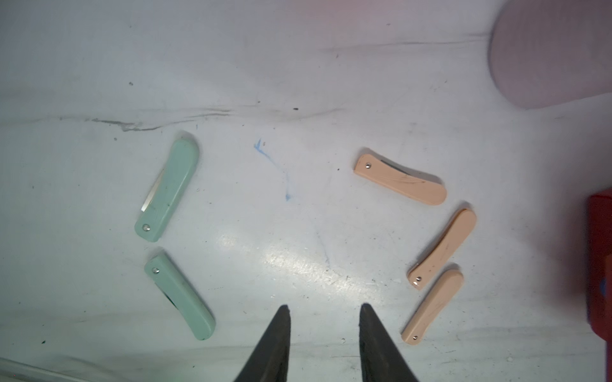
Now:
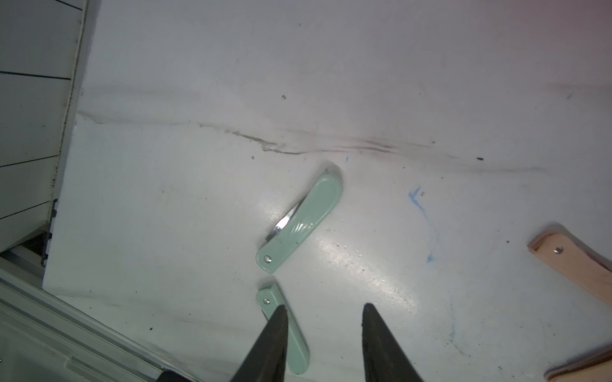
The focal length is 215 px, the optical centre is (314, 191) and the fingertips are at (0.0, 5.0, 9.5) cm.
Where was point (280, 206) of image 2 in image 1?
[149, 178]
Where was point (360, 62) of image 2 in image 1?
[186, 48]
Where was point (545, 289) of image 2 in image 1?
[378, 202]
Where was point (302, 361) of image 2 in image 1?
[205, 326]
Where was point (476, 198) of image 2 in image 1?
[304, 139]
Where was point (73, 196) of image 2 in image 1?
out of view
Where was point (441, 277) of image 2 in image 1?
[301, 210]
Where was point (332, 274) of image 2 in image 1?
[213, 231]
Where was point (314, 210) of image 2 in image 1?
[177, 175]
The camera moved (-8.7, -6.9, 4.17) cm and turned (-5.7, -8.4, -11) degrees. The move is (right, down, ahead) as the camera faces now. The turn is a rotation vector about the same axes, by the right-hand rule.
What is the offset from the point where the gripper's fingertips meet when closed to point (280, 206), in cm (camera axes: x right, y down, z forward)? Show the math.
In image 1: (149, 178)
Lens distortion: small
With the camera's turn undone = (149, 178) rotated by (5.7, 8.4, 11) degrees = (199, 132)
Shift in x = 199 − 280 = -81 px
Pixels from centre = 199 − 314 = -115 px
Depth = (focal length × move right − pixels from centre × move ahead) / shift = (215 × (-8.7) − (-115) × 4.17) / (-81) = (-1870.5 − (-479.55)) / (-81) = -1390.95 / (-81) = 17.2 cm
Right of the camera = (x − centre x) × depth / focal length = (280 − 314) × 17.2 / 215 = -2.7 cm
Down from the camera = (y − centre y) × depth / focal length = (206 − 191) × 17.2 / 215 = 1.2 cm
Offset = (right, down, depth) − fingertips = (-2.7, 1.2, 17.2) − (0.0, 5.0, 9.5) = (-2.7, -3.8, 7.7) cm
Between the fingers? no
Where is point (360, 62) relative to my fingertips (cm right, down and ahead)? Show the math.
In image 1: (186, 48)
Lens distortion: small
With the camera's turn undone = (186, 48) rotated by (5.7, 8.4, 11) degrees = (248, 6)
Shift in x = 248 − 360 = -112 px
Pixels from centre = 248 − 314 = -66 px
Depth = (focal length × move right − pixels from centre × move ahead) / shift = (215 × (-8.7) − (-66) × 4.17) / (-112) = (-1870.5 − (-275.22)) / (-112) = -1595.28 / (-112) = 14.2 cm
Right of the camera ≈ 3.0 cm
Down from the camera ≈ -7.9 cm
Offset = (right, down, depth) − fingertips = (3.0, -7.9, 14.2) − (0.0, 5.0, 9.5) = (3.0, -12.9, 4.7) cm
Between the fingers? no
